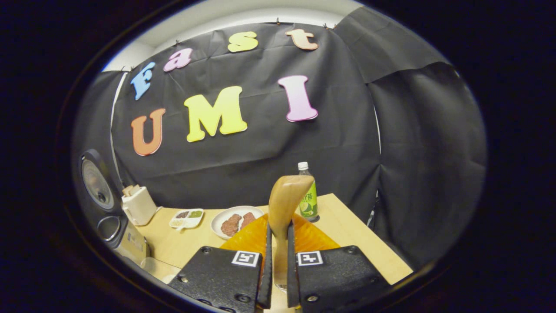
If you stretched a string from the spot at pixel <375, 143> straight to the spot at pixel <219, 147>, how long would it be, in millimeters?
857 millimeters or so.
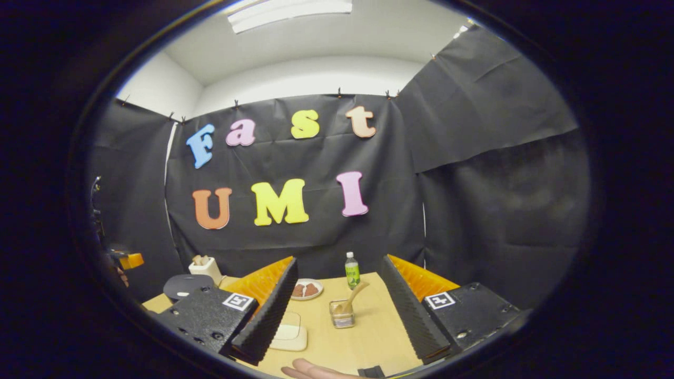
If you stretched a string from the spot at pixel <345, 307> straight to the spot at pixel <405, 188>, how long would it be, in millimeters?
843 millimeters or so.
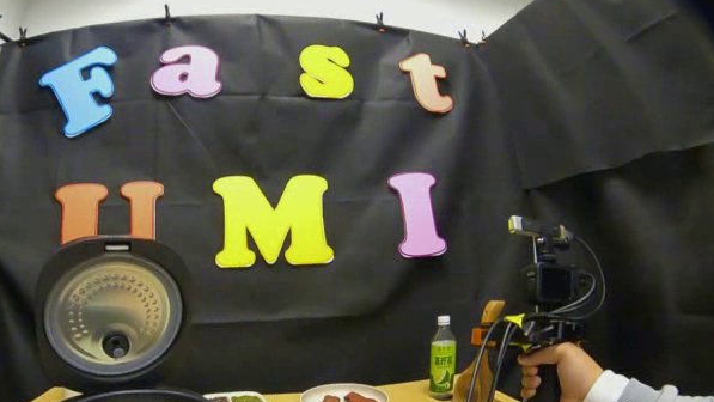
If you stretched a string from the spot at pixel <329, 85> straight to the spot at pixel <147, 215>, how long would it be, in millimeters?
751 millimeters or so.
